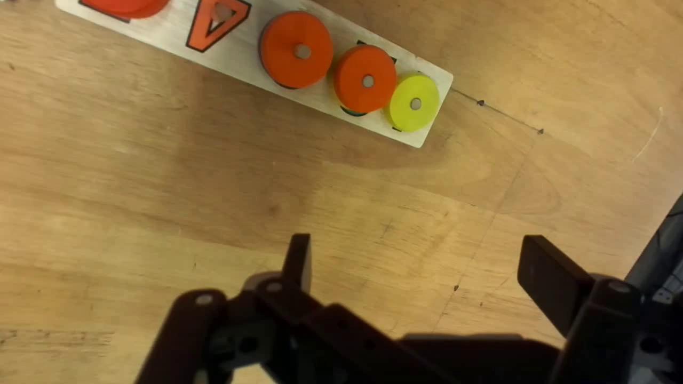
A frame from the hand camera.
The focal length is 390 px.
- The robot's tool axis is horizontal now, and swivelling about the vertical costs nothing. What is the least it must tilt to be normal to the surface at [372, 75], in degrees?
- 88 degrees
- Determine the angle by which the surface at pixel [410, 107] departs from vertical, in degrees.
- 87 degrees
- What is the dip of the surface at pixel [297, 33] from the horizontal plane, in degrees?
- 1 degree
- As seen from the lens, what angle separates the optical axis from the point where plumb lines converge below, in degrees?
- 30 degrees
